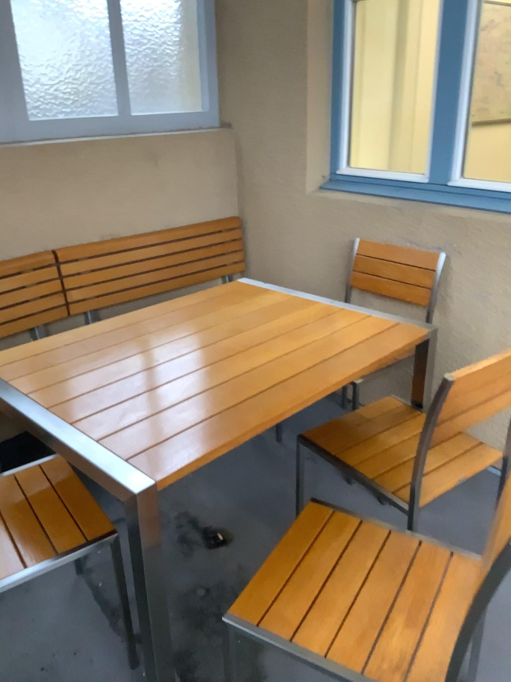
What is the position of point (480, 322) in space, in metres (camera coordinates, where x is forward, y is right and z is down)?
(2.33, 0.89, -0.07)

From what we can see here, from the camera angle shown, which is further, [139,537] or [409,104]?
[409,104]

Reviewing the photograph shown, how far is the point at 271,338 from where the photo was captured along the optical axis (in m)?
1.85

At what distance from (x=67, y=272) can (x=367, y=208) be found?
138 centimetres

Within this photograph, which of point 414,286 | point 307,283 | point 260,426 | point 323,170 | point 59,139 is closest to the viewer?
point 260,426

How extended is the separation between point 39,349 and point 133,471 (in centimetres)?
78

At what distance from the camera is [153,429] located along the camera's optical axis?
137 cm

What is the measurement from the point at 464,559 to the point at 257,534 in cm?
88

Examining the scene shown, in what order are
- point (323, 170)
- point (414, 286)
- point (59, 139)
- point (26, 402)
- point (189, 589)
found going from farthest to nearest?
1. point (323, 170)
2. point (59, 139)
3. point (414, 286)
4. point (189, 589)
5. point (26, 402)

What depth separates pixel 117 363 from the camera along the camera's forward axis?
170 centimetres

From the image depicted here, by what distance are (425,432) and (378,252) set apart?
114 cm

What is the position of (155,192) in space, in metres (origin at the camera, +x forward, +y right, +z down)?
(2.96, -0.50, -0.75)

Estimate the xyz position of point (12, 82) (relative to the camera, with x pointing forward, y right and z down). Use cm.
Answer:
(249, -103, -110)

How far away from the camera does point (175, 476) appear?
3.98ft

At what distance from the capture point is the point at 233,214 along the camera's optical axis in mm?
3306

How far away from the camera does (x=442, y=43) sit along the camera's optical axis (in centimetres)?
229

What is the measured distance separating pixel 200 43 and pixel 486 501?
8.80 ft

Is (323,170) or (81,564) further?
(323,170)

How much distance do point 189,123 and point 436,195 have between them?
1.39m

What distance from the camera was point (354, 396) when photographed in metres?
2.36

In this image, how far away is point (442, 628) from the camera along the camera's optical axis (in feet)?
3.88

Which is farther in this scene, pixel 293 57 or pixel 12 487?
pixel 293 57

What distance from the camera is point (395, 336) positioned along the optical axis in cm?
185
